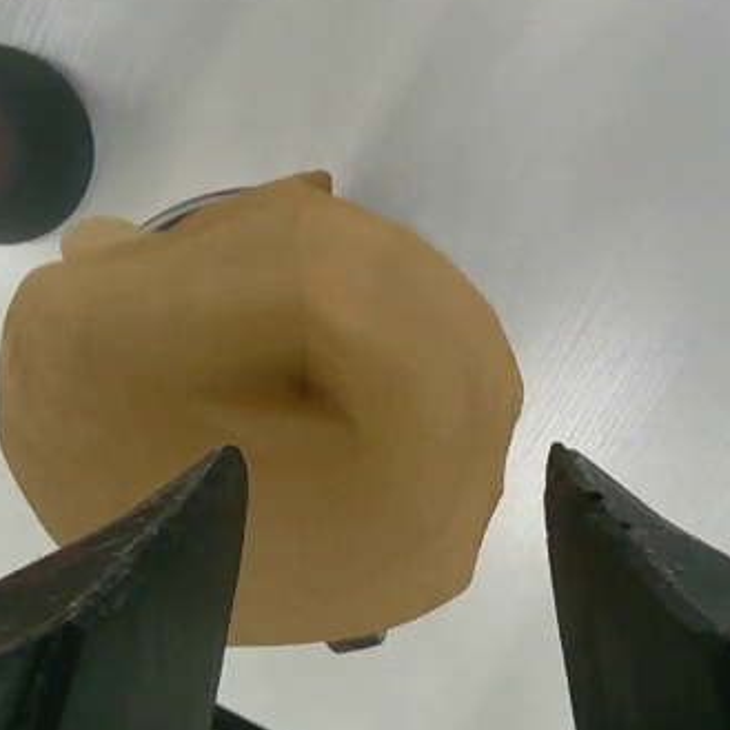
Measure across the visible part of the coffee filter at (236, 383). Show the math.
Physical size: about 10.6 cm
Opposite edges: (38, 268), (487, 530)
Size in the image = sqrt((487 - 38)^2 + (530 - 268)^2) = 520 px
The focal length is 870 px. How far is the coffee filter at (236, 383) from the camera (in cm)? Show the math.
Depth = focal length * physical size / size in the image = 870 * 10.6 / 520 = 17.7 cm
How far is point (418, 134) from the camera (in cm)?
39.4
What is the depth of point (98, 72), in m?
0.39
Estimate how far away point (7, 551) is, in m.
0.44
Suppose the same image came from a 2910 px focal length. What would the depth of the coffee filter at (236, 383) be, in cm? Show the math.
Depth = focal length * physical size / size in the image = 2910 * 10.6 / 520 = 59.3 cm
